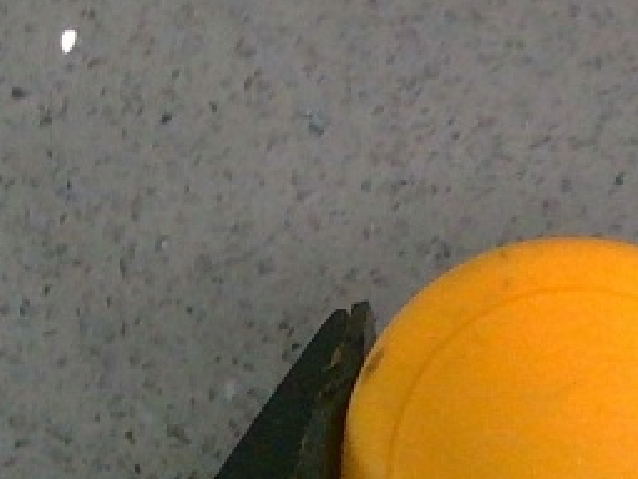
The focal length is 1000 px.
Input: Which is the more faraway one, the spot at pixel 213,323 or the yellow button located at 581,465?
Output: the spot at pixel 213,323
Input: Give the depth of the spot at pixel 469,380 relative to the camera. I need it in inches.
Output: 3.0 inches
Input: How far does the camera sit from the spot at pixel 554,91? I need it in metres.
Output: 0.226 metres
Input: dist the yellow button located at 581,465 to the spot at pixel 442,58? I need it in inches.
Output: 6.5 inches
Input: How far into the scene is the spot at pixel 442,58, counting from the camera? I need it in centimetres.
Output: 22.8 centimetres
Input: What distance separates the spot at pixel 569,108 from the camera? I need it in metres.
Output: 0.224 metres
